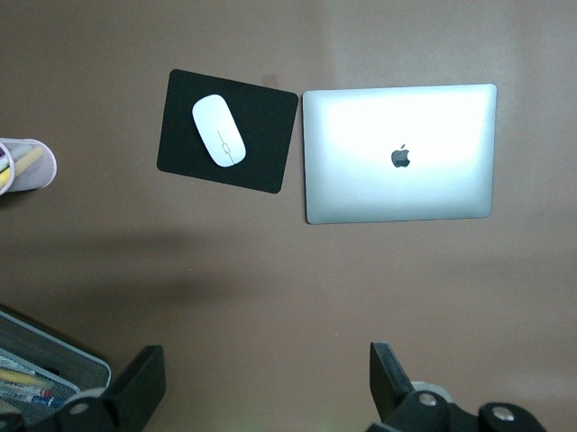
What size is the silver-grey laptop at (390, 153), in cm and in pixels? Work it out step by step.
Physical size ≈ 30.1 cm
Opposite edges: (305, 157), (493, 150)
Size in pixels = sqrt((493 - 305)^2 + (157 - 150)^2) = 188 px
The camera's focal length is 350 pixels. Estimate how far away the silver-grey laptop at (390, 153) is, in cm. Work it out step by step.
Depth = focal length * physical size / size in pixels = 350 * 30.1 / 188 = 56.0 cm
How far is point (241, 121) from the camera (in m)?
0.555
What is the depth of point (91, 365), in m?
0.584
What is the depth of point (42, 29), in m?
0.536
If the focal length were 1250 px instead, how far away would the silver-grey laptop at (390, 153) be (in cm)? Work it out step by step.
Depth = focal length * physical size / size in pixels = 1250 * 30.1 / 188 = 200.1 cm
